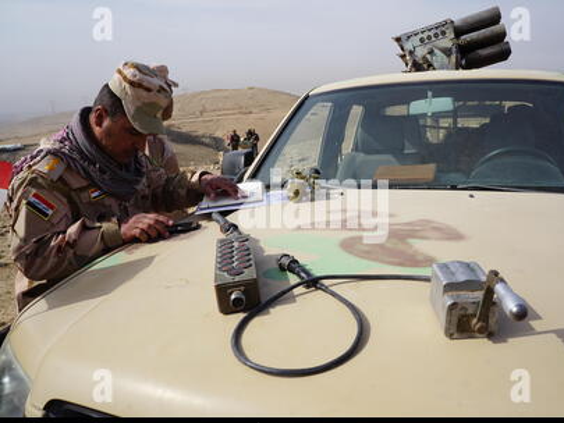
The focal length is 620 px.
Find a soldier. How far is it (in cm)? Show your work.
Location: (96, 185)
Edges: (16, 294), (169, 91)
Apparent span = sqrt((169 - 16)^2 + (294 - 91)^2) = 254 px
Real span: about 87.9 cm
Distance = focal length * real span / apparent span = 620 * 87.9 / 254 = 214.6 cm
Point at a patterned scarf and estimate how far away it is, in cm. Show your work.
Location: (88, 159)
Edges: (41, 146), (141, 180)
Apparent span = sqrt((141 - 41)^2 + (180 - 146)^2) = 106 px
Real span: about 37.8 cm
Distance = focal length * real span / apparent span = 620 * 37.8 / 106 = 221.1 cm
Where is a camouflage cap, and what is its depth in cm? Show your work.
Location: (142, 95)
Edges: (126, 61), (162, 134)
Apparent span = sqrt((162 - 126)^2 + (134 - 61)^2) = 81 px
Real span: about 27.9 cm
Distance = focal length * real span / apparent span = 620 * 27.9 / 81 = 213.6 cm
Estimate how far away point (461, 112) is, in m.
2.27
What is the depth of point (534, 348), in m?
1.28
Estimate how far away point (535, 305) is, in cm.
138.2
